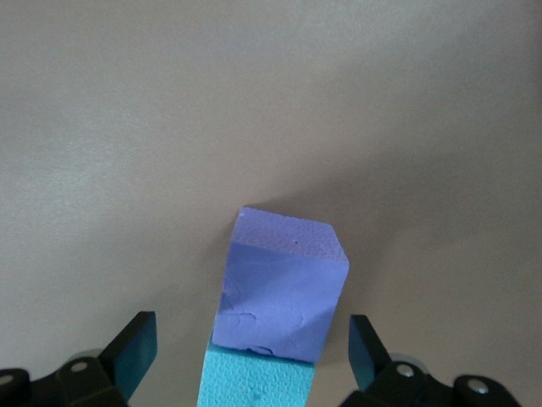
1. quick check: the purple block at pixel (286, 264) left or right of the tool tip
right
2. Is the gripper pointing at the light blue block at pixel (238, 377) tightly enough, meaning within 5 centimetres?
Yes.
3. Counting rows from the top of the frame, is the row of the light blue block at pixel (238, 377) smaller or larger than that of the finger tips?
Larger.
